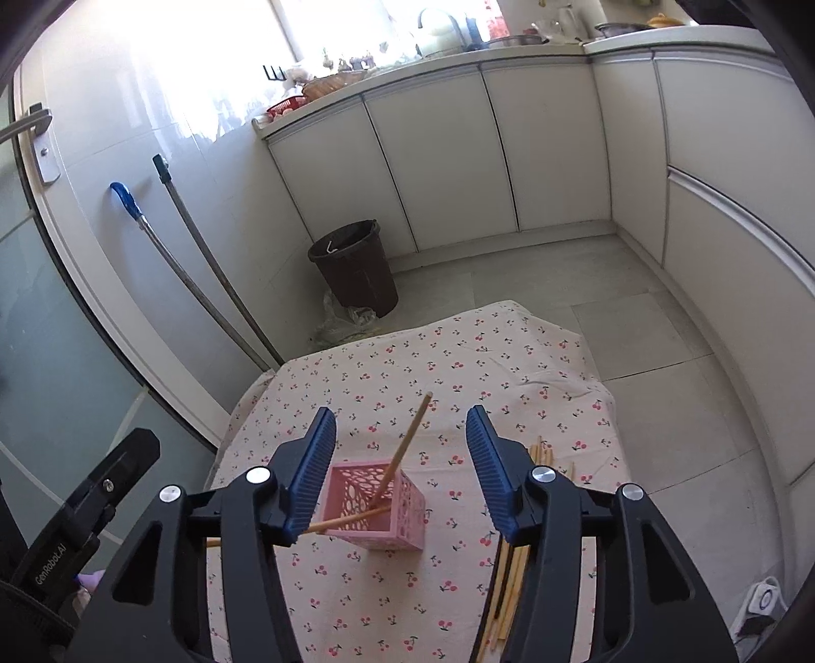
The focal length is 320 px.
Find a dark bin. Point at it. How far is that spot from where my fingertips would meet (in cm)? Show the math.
Where the fingertips would meet: at (404, 423), depth ≈ 12.9 cm
Dark bin: at (349, 256), depth ≈ 92.8 cm
Ahead = object depth - fingertip depth = 92.8 - 12.9 = 79.9 cm
Right of the fingertips ≈ -16.1 cm
Down from the fingertips ≈ -28.1 cm
Total distance = √(ahead² + right² + down²) = √(79.9² + (-16.1)² + (-28.1)²) = 86.2 cm
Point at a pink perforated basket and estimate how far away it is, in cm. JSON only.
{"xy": [352, 480], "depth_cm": 30.4}
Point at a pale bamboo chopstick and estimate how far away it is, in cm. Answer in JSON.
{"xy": [386, 482], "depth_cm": 27.2}
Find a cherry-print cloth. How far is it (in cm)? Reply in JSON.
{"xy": [357, 604], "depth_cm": 24.7}
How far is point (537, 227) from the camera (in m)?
1.068
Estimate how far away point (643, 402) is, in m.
0.540
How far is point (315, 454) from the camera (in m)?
0.089
